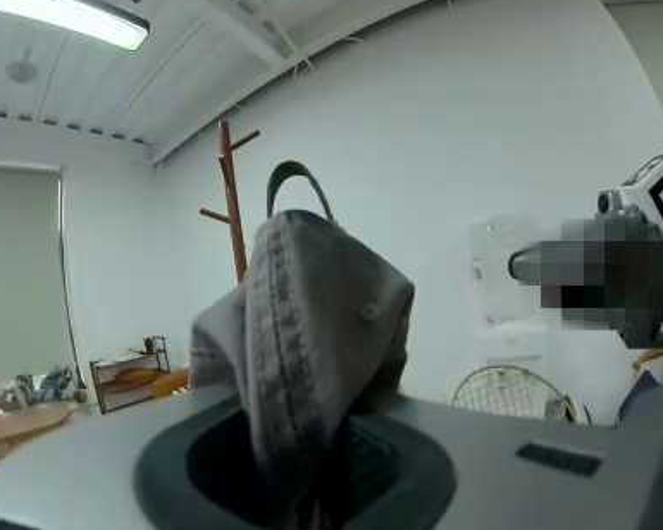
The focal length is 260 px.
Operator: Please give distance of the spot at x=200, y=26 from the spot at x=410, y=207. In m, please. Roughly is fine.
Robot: Looks like 1.76 m.
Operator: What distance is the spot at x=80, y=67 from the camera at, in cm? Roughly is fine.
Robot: The spot at x=80, y=67 sits about 99 cm away.
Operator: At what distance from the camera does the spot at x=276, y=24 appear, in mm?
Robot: Maybe 1247 mm.
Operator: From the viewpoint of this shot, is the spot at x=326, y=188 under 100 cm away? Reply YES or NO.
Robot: NO
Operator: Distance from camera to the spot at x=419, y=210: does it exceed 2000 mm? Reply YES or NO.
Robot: NO
